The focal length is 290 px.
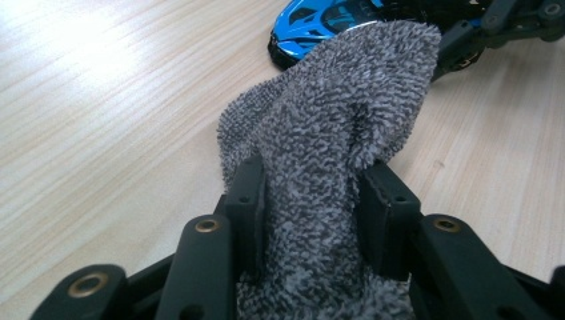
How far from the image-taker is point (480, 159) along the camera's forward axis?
0.523 ft

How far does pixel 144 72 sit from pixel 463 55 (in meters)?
0.187

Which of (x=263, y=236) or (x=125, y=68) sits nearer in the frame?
(x=263, y=236)

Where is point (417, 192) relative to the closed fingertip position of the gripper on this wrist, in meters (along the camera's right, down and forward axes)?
(0.058, 0.009, 0.032)

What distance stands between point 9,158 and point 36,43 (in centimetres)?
8.8

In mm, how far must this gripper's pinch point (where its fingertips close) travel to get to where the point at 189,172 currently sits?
62

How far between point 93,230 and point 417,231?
0.127 m

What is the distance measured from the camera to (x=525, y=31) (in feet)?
0.475

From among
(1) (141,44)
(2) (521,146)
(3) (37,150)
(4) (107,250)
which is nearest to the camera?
(4) (107,250)

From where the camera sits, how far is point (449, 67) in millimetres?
171

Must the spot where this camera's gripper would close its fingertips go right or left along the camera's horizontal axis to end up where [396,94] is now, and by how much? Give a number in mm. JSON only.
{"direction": "right", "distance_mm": 25}

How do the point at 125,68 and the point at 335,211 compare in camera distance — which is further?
the point at 125,68

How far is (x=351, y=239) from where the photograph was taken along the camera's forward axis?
0.081 meters

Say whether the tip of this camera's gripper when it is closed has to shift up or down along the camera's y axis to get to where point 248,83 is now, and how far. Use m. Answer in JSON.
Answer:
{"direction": "up", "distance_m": 0.054}

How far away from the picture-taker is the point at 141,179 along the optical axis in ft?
0.454

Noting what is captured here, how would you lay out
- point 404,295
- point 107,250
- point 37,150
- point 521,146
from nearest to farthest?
point 404,295, point 107,250, point 37,150, point 521,146

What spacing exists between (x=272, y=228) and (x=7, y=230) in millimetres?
120

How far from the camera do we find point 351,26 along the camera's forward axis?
0.590 ft

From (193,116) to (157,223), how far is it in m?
0.062

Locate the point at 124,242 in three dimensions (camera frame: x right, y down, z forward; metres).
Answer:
(-0.067, 0.035, 0.122)

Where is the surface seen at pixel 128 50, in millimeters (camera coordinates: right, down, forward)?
(-99, -71, 185)

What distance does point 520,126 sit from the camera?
17.6 cm

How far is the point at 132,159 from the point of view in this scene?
0.470ft

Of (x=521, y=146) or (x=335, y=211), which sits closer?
(x=335, y=211)

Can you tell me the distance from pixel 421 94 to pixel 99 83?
0.564 feet

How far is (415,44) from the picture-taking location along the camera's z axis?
91 mm

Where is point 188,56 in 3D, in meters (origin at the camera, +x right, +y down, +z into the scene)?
(-0.061, -0.067, 0.186)
